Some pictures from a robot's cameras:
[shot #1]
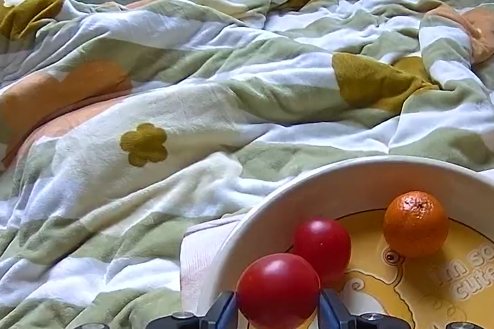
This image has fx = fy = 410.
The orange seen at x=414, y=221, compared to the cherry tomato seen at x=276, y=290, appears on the right side in the image.
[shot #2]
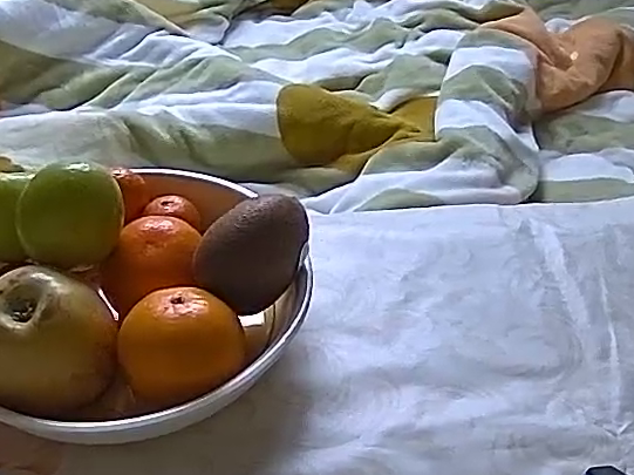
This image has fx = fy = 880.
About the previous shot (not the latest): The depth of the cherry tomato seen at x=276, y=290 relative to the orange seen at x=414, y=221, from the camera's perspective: closer.
